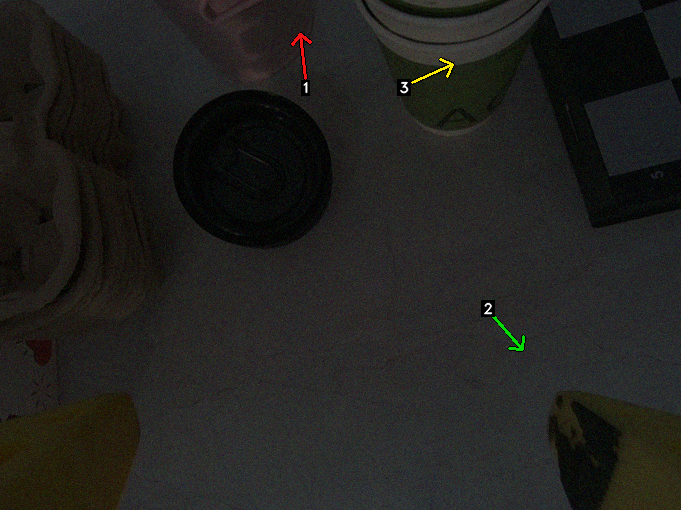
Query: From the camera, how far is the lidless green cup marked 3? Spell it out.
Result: Eighteen centimetres.
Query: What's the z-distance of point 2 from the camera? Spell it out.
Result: Twenty-four centimetres.
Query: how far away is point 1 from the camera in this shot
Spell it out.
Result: Thirty centimetres.
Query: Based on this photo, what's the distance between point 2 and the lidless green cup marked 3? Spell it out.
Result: Sixteen centimetres.
